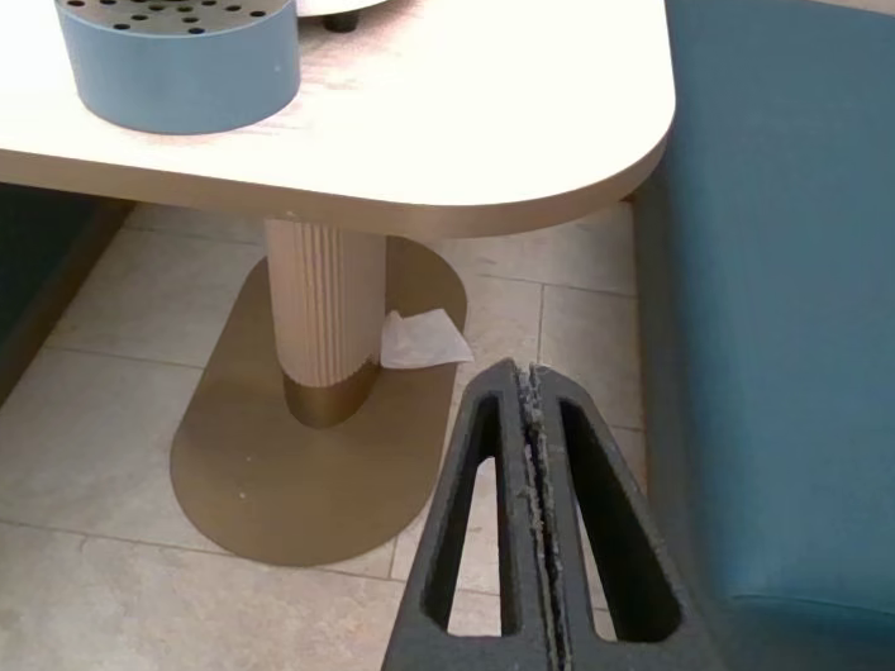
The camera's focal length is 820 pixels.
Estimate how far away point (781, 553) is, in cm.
64.0
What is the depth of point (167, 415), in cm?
123.8
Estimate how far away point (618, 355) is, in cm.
141.6
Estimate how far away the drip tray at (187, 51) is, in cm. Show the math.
True size ≈ 11.3 cm
Edges: (67, 51), (299, 51)
Size in the image = 299 − 67 = 232 px
Distance from the camera = focal length × true size ÷ size in the image = 820 × 11.3 ÷ 232 = 39.9 cm
